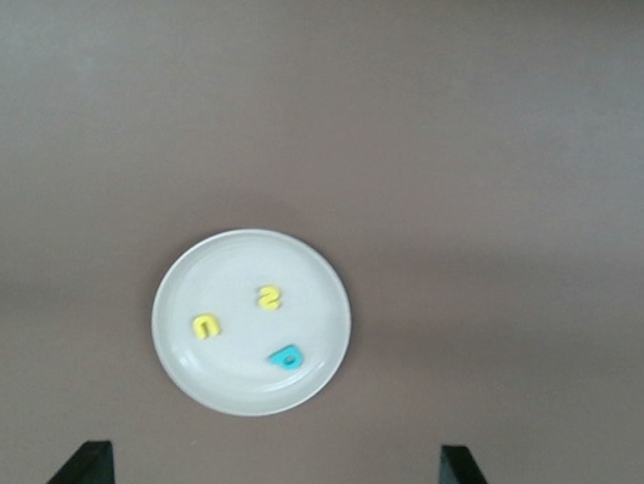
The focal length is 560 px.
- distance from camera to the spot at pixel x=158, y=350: 56.2 centimetres
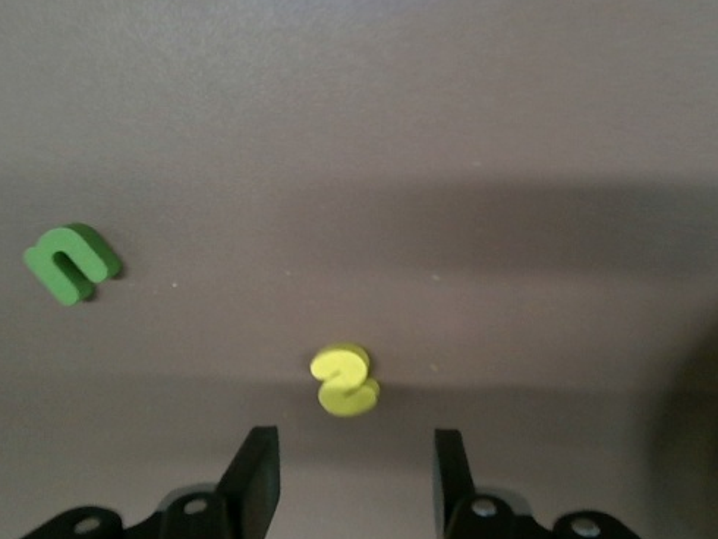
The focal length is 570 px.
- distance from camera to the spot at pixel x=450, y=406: 20.5 centimetres
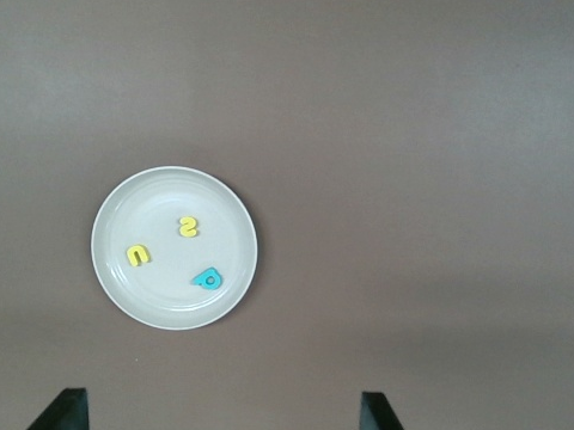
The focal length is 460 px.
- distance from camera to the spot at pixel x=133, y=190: 54.3 centimetres
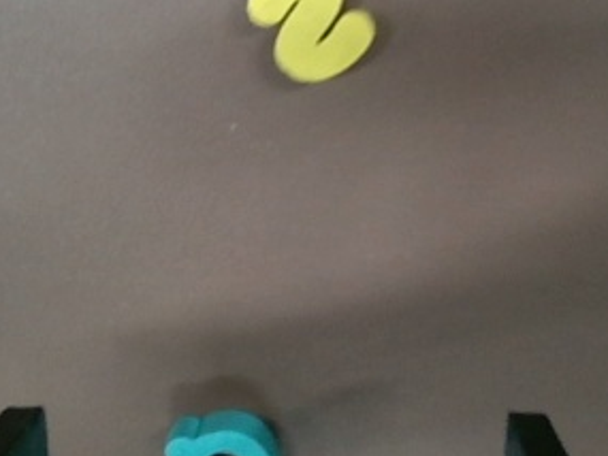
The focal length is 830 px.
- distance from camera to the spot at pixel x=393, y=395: 19.9 centimetres
